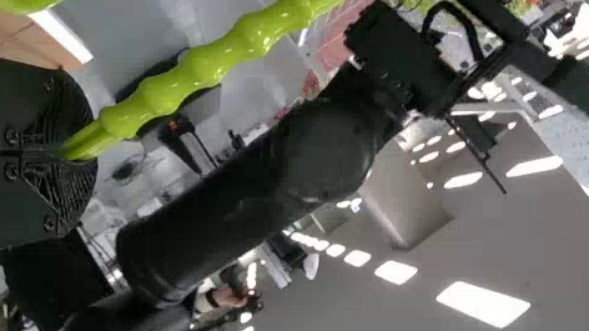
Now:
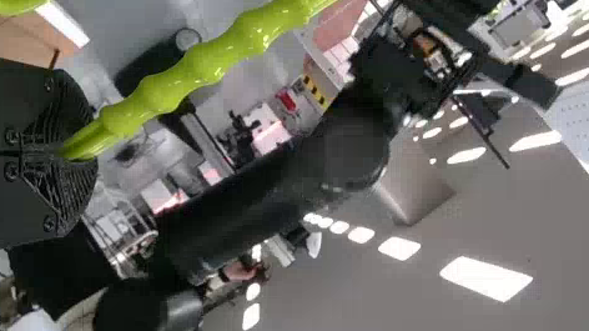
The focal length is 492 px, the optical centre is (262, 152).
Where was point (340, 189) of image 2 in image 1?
moved
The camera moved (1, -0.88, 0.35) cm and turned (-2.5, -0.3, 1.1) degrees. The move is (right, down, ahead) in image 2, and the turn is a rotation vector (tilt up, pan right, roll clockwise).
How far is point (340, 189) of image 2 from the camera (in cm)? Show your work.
Same point in image 1: it moved, so can't triangulate
Estimated depth ~ 43.9 cm
